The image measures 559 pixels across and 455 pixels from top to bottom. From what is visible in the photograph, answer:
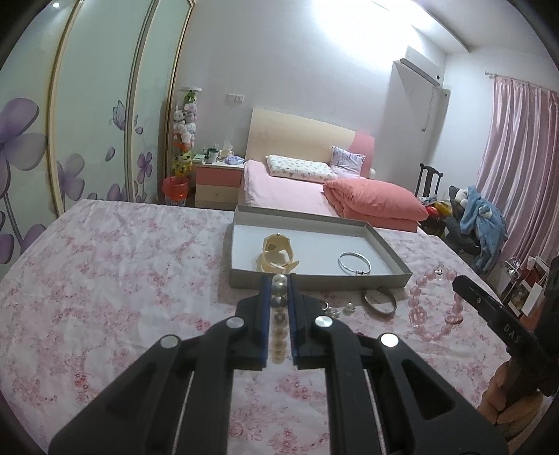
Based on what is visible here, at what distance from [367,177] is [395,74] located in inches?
58.76

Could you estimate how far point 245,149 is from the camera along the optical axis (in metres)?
2.16

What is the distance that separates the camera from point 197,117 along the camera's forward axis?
6.215 feet

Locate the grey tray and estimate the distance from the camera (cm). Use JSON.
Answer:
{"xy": [314, 280], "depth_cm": 30.2}

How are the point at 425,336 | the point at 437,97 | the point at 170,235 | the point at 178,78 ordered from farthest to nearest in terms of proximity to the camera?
the point at 437,97, the point at 178,78, the point at 170,235, the point at 425,336

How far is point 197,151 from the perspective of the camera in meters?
2.07

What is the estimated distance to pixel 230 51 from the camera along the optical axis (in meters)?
1.60

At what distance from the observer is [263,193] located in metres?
1.48

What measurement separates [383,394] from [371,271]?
371mm

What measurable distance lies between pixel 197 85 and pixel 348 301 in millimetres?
2308

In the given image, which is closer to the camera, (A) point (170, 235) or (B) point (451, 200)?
(A) point (170, 235)

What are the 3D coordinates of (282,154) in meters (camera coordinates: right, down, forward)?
(0.036, -0.780, 2.186)

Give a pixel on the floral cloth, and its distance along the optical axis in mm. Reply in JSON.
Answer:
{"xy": [105, 298], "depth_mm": 206}

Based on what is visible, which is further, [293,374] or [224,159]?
[224,159]

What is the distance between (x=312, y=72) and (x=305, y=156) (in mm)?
974

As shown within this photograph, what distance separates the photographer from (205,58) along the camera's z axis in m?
1.58

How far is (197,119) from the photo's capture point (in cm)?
190.1

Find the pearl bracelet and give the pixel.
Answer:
[280, 315]

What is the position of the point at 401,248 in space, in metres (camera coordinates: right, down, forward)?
(0.323, 0.054, 0.500)

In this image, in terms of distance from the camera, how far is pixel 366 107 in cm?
211.1
